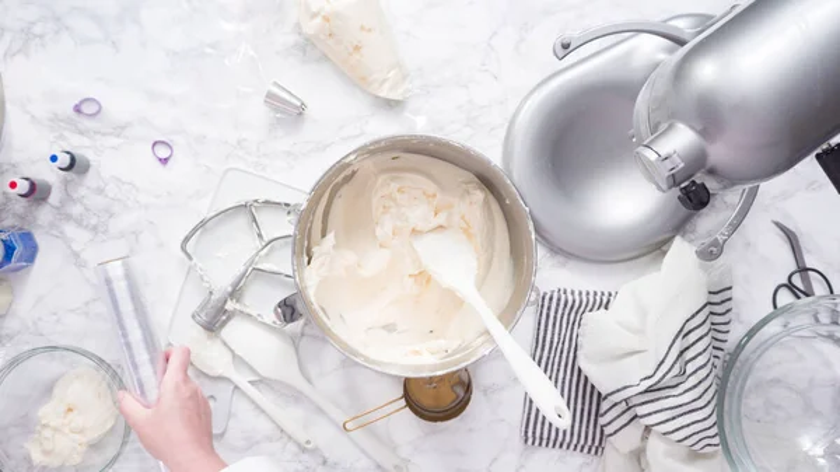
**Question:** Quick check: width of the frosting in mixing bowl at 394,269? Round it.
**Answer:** Approximately 19 cm

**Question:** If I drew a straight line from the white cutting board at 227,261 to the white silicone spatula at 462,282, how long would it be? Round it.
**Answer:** Approximately 26 cm

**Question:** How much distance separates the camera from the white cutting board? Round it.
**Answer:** Approximately 92 cm

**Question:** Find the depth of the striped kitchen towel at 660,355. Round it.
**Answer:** Approximately 85 cm

